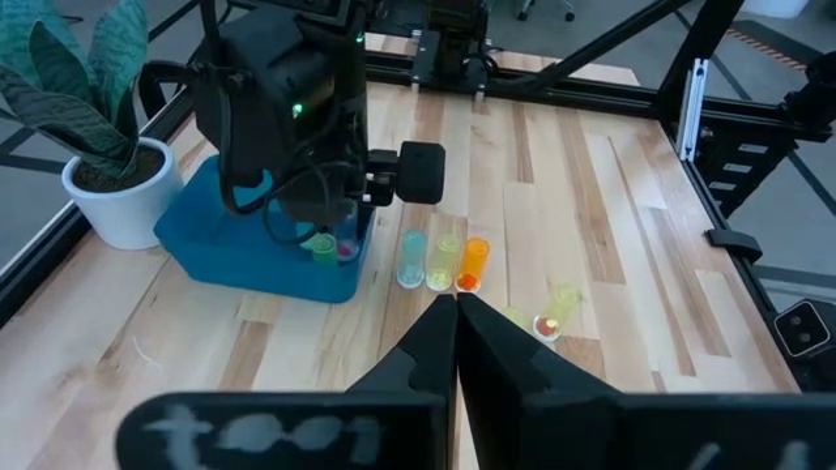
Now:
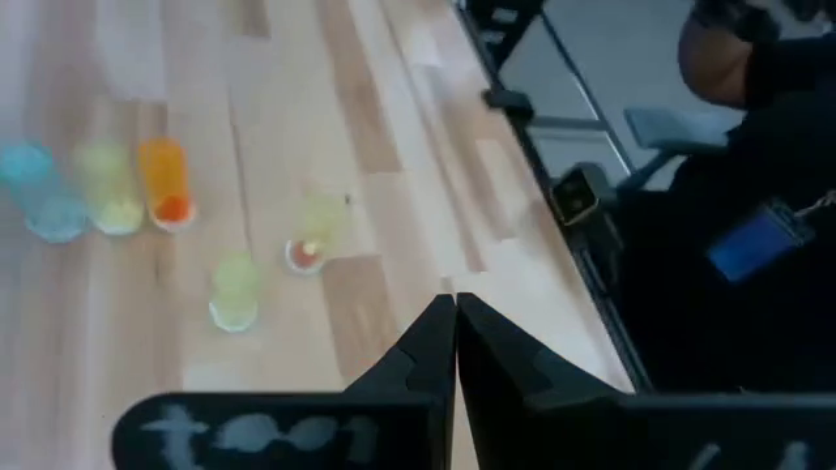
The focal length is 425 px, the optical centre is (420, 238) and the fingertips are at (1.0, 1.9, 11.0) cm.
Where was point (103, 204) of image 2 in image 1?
[433, 272]
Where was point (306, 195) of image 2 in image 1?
[550, 288]
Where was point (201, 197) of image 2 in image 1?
[482, 278]
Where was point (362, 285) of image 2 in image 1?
[585, 358]
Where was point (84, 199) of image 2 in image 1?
[424, 267]
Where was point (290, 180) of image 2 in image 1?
[540, 277]
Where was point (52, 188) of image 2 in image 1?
[414, 258]
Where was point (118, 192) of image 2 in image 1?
[446, 265]
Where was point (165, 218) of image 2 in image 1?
[462, 286]
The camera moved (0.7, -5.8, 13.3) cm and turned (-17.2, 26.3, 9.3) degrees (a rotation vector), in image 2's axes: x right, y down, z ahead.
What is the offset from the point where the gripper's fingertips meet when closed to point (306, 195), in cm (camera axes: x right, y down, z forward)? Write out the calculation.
In image 1: (550, 288)
Lens distortion: small
Corrected for the turn = (550, 288) rotated by (17.2, -26.3, -9.3) degrees = (346, 153)
Parallax in y = 153 - 195 = -42 px
Pixels from centre = 153 - 238 = -85 px
Depth = (focal length * move down - pixels from centre * move ahead) / parallax = (425 * (-5.8) - (-85) * 13.3) / (-42) = (-2465 - (-1130.5)) / (-42) = -1334.5 / (-42) = 31.8 cm
Right of the camera = (x - centre x) * depth / focal length = (306 - 420) * 31.8 / 425 = -8.5 cm
Down from the camera = (y - centre y) * depth / focal length = (195 - 238) * 31.8 / 425 = -3.2 cm
Offset = (right, down, depth) - fingertips = (-8.5, -3.2, 31.8) - (1.0, 1.9, 11.0) = (-9.5, -5.1, 20.8) cm
If I closed now, would that point be between the fingertips? no
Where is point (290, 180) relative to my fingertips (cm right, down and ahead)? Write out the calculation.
In image 1: (540, 277)
Lens distortion: small
Corrected for the turn = (540, 277) rotated by (17.2, -26.3, -9.3) degrees = (335, 143)
Parallax in x = 335 - 290 = 45 px
Pixels from centre = 335 - 420 = -85 px
Depth = (focal length * move right - pixels from centre * move ahead) / parallax = (425 * 0.7 - (-85) * 13.3) / 45 = (297.5 - (-1130.5)) / 45 = 1428 / 45 = 31.7 cm
Right of the camera = (x - centre x) * depth / focal length = (290 - 420) * 31.7 / 425 = -9.7 cm
Down from the camera = (y - centre y) * depth / focal length = (180 - 238) * 31.7 / 425 = -4.3 cm
Offset = (right, down, depth) - fingertips = (-9.7, -4.3, 31.7) - (1.0, 1.9, 11.0) = (-10.7, -6.2, 20.7) cm
If I closed now, would that point be between the fingertips? no
